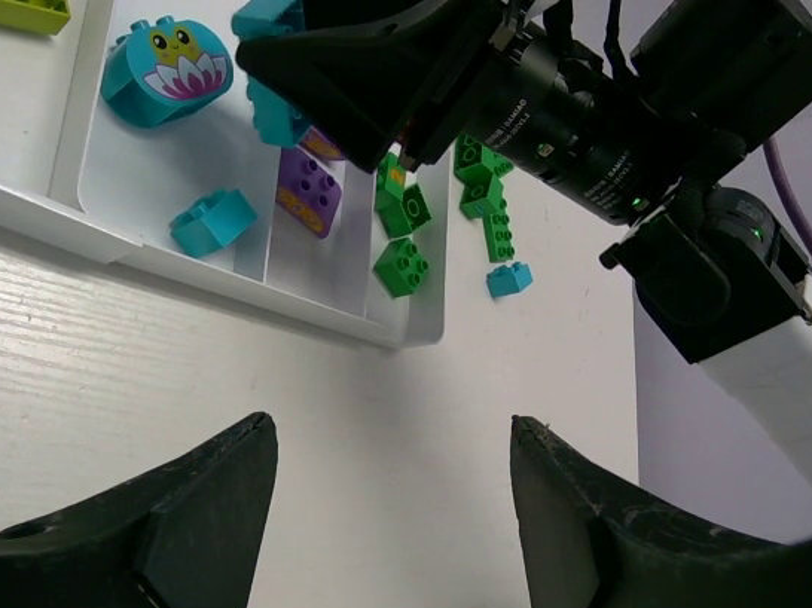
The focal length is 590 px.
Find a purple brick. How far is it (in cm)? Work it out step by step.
Position in the image: (310, 192)
Edge pixels: (280, 168), (335, 214)
Size in the image = √((335 - 280)² + (214 - 168)²) = 72 px
True size ≈ 4.7 cm
Distance = focal length · true size / size in the image = 590 · 4.7 / 72 = 38.5 cm
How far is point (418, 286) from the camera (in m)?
0.462
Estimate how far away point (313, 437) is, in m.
0.384
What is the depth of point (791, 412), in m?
0.290
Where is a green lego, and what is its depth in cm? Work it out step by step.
Position in the image: (402, 268)
Edge pixels: (387, 247), (416, 289)
Size in the image = √((416 - 387)² + (289 - 247)²) = 51 px
True size ≈ 3.9 cm
Distance = focal length · true size / size in the image = 590 · 3.9 / 51 = 45.1 cm
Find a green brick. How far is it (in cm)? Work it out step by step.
Position in the image: (481, 199)
Edge pixels: (459, 205), (502, 192)
Size in the image = √((502 - 459)² + (205 - 192)²) = 45 px
True size ≈ 4.1 cm
Distance = focal length · true size / size in the image = 590 · 4.1 / 45 = 53.8 cm
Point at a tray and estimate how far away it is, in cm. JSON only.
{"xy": [45, 164], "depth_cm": 27.2}
